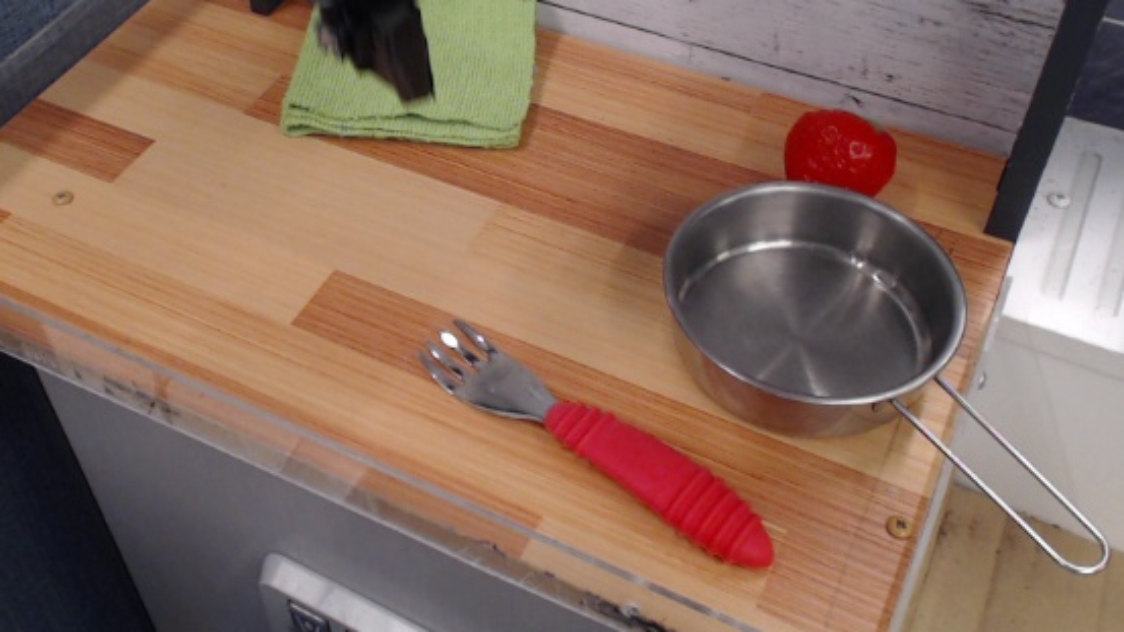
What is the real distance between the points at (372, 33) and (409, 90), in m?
0.031
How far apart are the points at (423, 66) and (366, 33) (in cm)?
2.6
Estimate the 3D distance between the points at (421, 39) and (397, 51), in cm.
1.1
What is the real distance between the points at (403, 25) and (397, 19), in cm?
0.4
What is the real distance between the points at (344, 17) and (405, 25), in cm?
1.8
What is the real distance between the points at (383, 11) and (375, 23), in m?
0.004
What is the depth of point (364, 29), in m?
0.353
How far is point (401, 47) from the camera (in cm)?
35.6
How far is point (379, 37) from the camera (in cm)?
35.2
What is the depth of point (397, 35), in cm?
35.0
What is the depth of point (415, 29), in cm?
35.7
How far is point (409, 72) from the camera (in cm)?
36.9
